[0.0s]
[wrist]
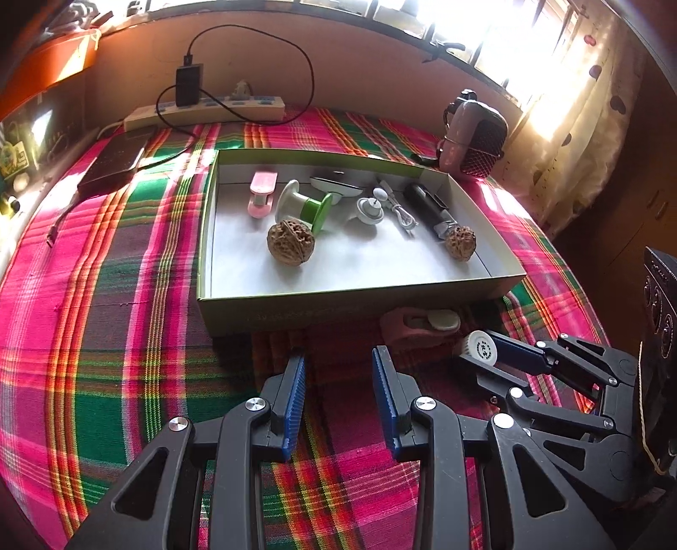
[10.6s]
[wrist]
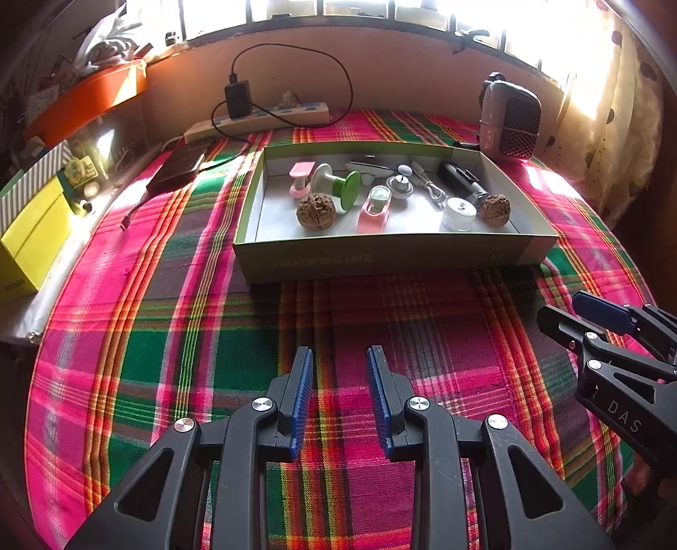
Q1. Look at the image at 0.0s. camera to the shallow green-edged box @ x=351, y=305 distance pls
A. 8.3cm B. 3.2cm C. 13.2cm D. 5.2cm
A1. C.

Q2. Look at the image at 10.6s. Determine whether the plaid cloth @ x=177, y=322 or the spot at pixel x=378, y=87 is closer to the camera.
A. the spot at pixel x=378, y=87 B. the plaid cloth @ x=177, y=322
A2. B.

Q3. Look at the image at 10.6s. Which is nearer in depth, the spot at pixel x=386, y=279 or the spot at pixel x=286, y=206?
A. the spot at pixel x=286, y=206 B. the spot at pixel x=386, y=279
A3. B.

